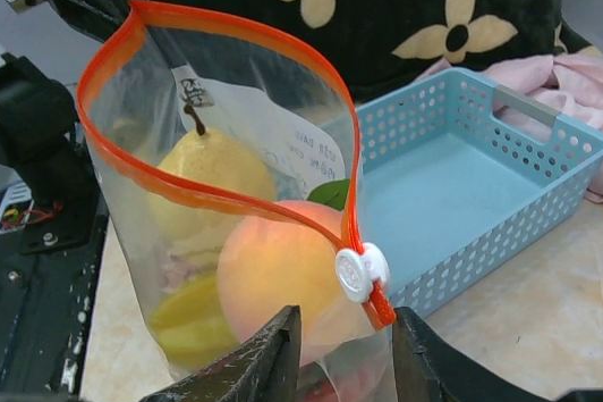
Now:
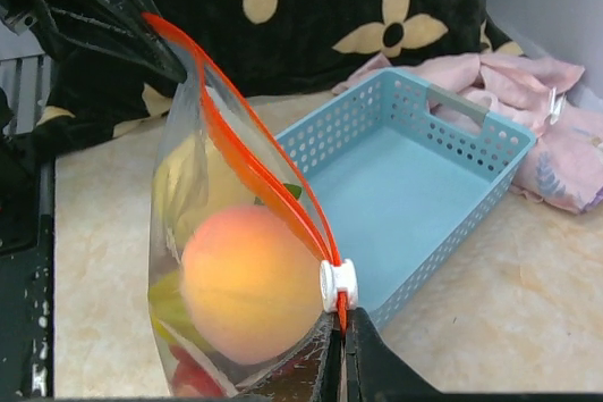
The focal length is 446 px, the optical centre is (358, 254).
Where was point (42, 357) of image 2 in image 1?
[75, 352]
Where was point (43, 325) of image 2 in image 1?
[82, 320]
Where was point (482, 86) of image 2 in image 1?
[555, 87]
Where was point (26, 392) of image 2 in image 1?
[54, 386]
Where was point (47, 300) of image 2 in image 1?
[88, 296]
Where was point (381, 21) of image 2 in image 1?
[444, 23]
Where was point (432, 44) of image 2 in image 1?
[499, 47]
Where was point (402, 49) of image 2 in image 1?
[467, 53]
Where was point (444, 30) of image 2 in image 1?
[514, 31]
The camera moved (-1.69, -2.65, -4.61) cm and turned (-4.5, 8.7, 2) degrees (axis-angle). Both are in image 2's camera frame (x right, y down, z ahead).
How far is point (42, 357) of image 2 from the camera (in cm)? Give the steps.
In image 1: (75, 352)
Lens distortion: small
With the camera's turn undone = (75, 352) rotated by (4.5, -8.7, -2) degrees = (-22, 337)
Disparity in x = -22 - 42 = -64 px
Pixels from centre = -22 - 358 = -380 px
Depth = (focal length × move right - pixels from centre × move ahead) / disparity = (446 × (-1.69) - (-380) × (-4.61)) / (-64) = (-753.74 - 1751.8) / (-64) = -2505.54 / (-64) = 39.1 cm
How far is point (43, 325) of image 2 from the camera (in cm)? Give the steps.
In image 1: (82, 320)
Lens distortion: small
With the camera's turn undone = (82, 320) rotated by (4.5, -8.7, -2) degrees = (-16, 302)
Disparity in x = -16 - 43 = -59 px
Pixels from centre = -16 - 358 = -374 px
Depth = (focal length × move right - pixels from centre × move ahead) / disparity = (446 × (-1.69) - (-374) × (-4.61)) / (-59) = (-753.74 - 1724.14) / (-59) = -2477.88 / (-59) = 42.0 cm
